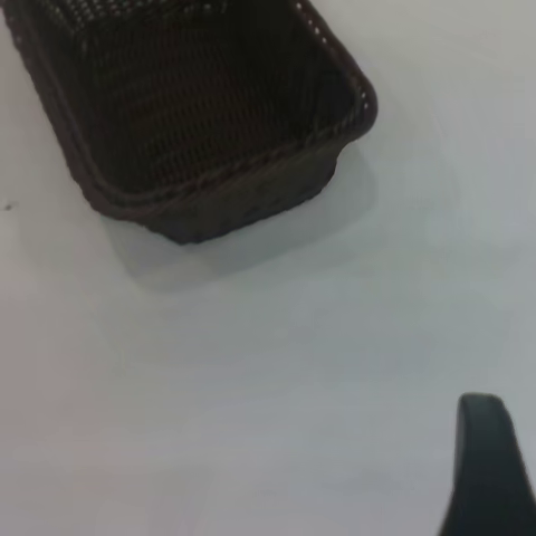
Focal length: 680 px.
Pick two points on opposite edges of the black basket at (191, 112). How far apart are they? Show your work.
Actual size ≈ 19.8 cm
Edges: (49, 122), (374, 122)
Apparent size = 374 − 49 = 325 px
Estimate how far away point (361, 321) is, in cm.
48.1
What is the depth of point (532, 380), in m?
0.466
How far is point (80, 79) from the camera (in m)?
0.534
